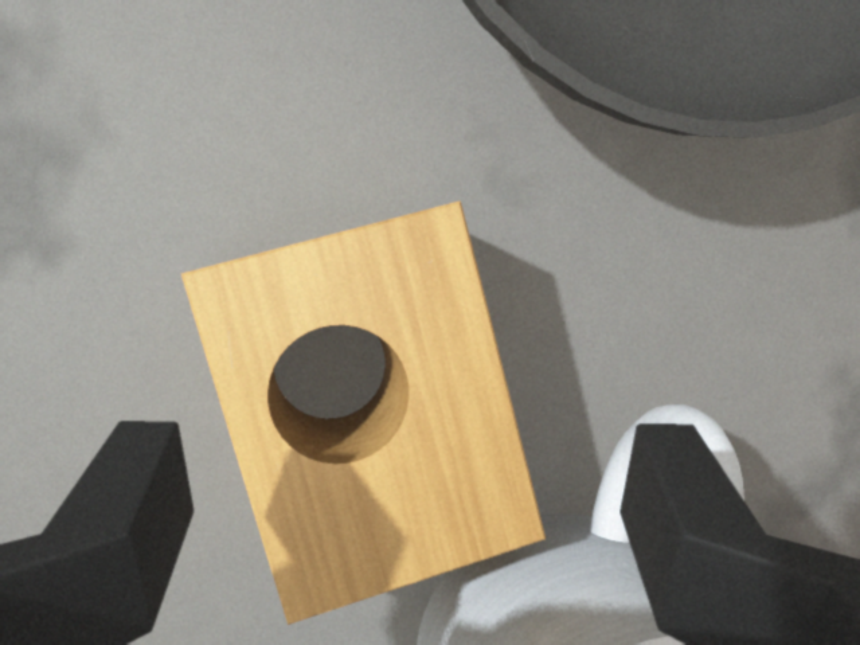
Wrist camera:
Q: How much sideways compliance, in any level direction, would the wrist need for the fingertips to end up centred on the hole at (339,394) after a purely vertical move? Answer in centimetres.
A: 1.0cm
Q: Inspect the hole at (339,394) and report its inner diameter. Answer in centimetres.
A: 2.6cm
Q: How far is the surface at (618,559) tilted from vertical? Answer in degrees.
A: 1 degree
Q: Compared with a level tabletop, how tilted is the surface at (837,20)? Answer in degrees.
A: 52 degrees
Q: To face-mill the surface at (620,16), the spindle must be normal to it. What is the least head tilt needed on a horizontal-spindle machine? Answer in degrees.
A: 86 degrees
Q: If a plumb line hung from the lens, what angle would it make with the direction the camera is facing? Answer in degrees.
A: 11 degrees
